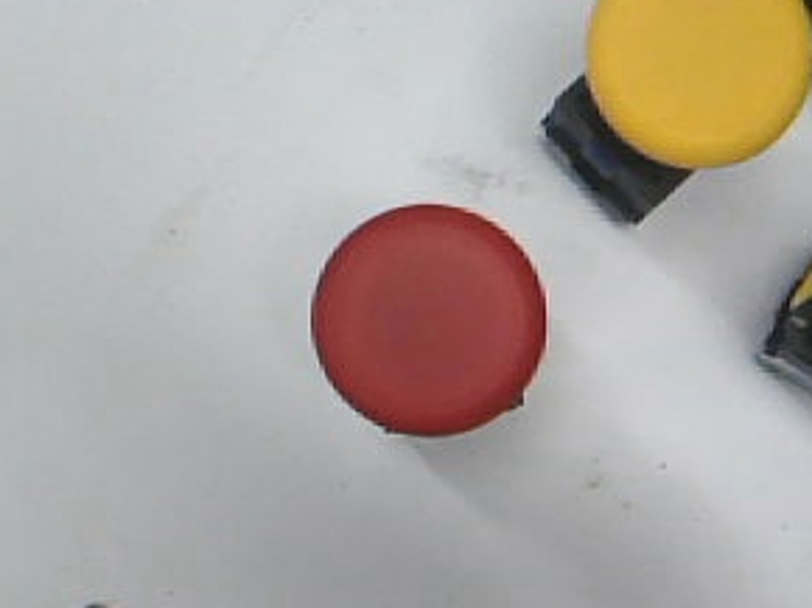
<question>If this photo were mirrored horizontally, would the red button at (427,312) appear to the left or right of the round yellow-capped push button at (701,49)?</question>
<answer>right</answer>
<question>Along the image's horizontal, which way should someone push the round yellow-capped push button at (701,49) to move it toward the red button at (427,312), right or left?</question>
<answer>left</answer>
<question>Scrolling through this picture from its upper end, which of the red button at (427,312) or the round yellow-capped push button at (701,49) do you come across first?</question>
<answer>the round yellow-capped push button</answer>
